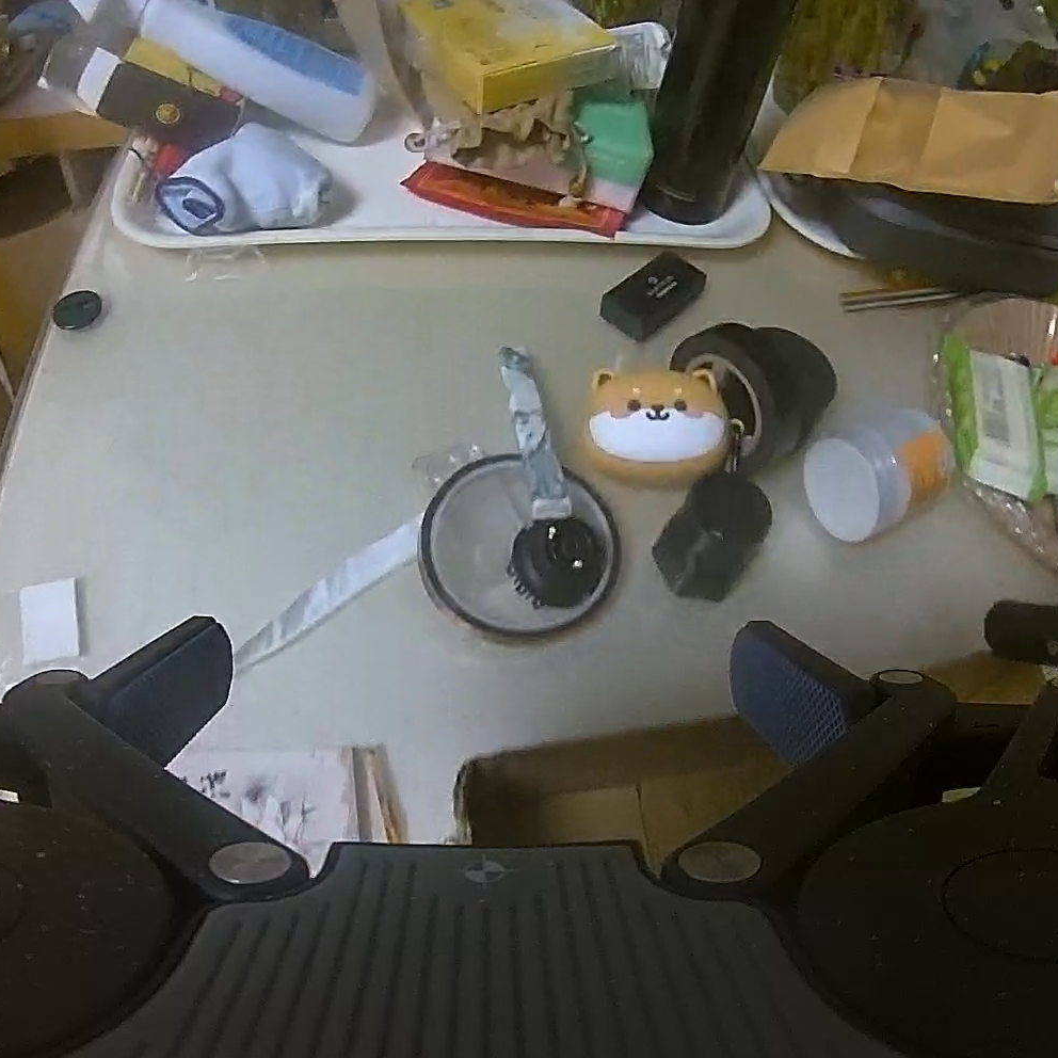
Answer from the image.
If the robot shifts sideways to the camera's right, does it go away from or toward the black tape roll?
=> Toward.
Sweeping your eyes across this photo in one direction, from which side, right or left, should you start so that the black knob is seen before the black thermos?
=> Left.
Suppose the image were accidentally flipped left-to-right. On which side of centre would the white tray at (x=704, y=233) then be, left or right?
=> Left.
